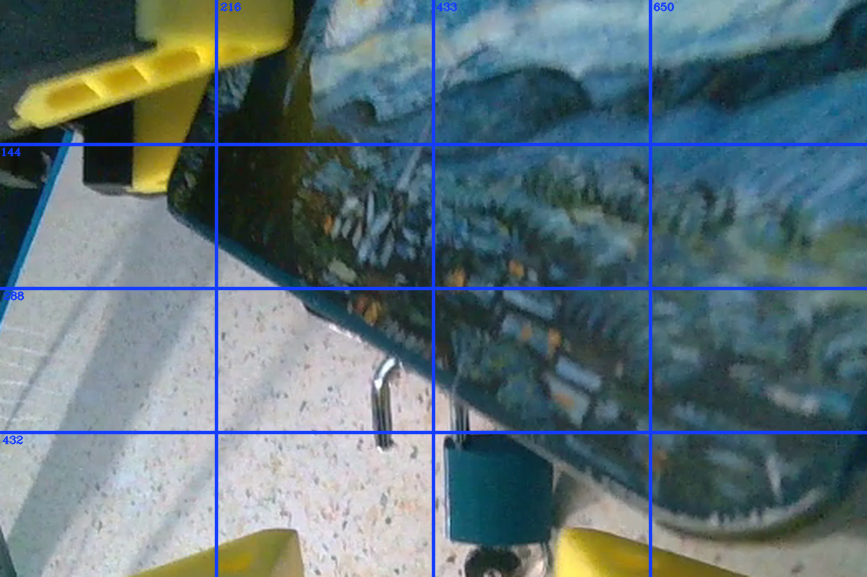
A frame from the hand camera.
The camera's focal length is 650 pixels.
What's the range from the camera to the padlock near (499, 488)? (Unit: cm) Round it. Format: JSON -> {"answer_cm": 15}
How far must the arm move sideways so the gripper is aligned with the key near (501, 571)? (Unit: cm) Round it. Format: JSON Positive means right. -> {"right_cm": 2}
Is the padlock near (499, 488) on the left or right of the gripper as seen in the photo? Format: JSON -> {"answer": "right"}
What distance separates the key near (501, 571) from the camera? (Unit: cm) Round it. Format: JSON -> {"answer_cm": 16}
